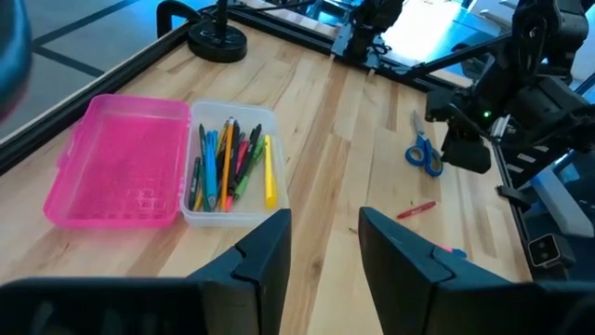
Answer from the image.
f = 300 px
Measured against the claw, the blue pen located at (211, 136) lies left.
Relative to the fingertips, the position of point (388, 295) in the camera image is lower.
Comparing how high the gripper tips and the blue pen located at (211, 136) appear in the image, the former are lower.
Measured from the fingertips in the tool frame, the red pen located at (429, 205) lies 8 in to the right, 7 in down and 14 in forward.
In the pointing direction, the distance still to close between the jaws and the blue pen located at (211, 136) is 14 in.
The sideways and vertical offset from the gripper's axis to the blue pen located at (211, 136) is 6 in to the left and 2 in down.
